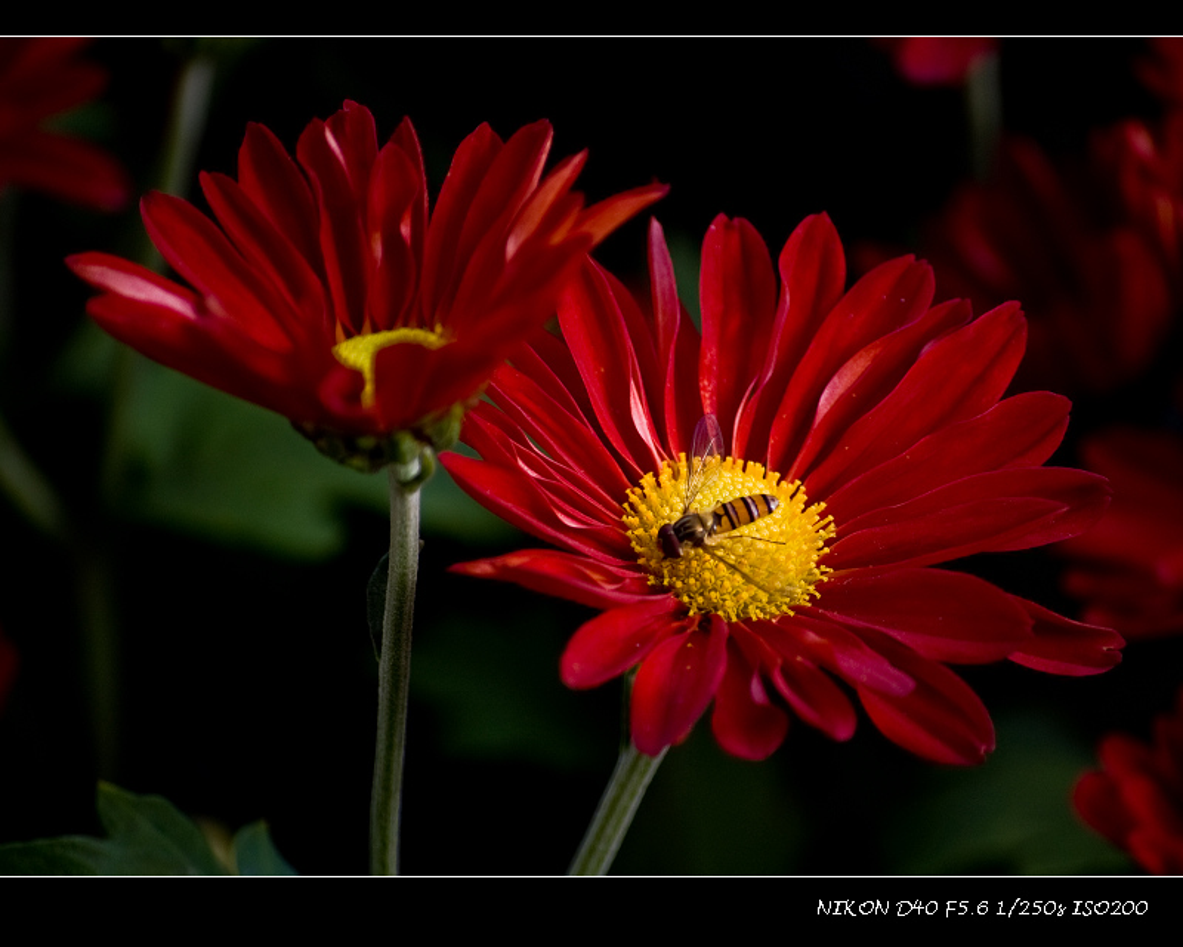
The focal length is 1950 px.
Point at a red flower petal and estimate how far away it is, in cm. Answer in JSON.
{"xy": [975, 518], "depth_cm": 15.1}
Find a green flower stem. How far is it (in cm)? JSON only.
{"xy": [394, 666], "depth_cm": 14.5}
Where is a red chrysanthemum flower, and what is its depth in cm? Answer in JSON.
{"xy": [834, 489], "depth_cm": 16.9}
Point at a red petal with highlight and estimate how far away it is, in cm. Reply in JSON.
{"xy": [930, 613], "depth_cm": 14.8}
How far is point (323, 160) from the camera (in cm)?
15.1
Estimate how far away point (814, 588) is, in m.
0.16
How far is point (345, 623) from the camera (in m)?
0.23
